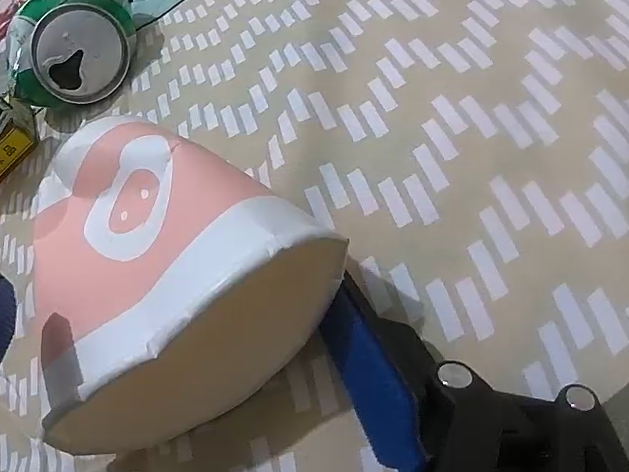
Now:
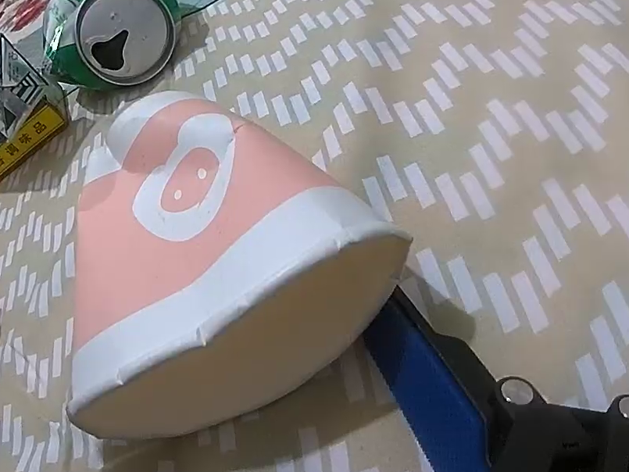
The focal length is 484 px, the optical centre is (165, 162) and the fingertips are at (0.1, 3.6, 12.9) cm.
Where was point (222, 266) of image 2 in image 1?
[166, 281]
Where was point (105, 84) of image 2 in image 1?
[66, 104]
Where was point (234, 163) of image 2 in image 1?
[172, 182]
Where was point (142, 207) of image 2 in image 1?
[92, 230]
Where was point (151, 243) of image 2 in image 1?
[102, 264]
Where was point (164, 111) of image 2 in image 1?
[105, 137]
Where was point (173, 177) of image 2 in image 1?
[118, 199]
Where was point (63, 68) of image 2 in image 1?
[25, 91]
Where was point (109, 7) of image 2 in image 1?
[63, 28]
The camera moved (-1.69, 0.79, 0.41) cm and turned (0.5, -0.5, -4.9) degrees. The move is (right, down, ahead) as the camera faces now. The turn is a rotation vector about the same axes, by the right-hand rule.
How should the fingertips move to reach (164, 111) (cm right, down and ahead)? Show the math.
In image 1: (105, 137)
Lens distortion: small
Corrected for the turn = (105, 137) rotated by (-0.5, 0.5, 4.9) degrees = (111, 136)
Disparity in x = 111 - 164 = -53 px
Pixels from centre = 111 - 165 = -54 px
Depth = (focal length × move right - pixels from centre × move ahead) / disparity = (484 × (-1.69) - (-54) × 0.41) / (-53) = (-817.96 - (-22.14)) / (-53) = -795.82 / (-53) = 15.0 cm
Right of the camera = (x - centre x) × depth / focal length = (164 - 165) × 15.0 / 484 = 0.0 cm
Down from the camera = (y - centre y) × depth / focal length = (111 - 162) × 15.0 / 484 = -1.6 cm
Offset = (right, down, depth) - fingertips = (0.0, -1.6, 15.0) - (0.1, 3.6, 12.9) = (-0.1, -5.2, 2.1) cm
Between the fingers? no
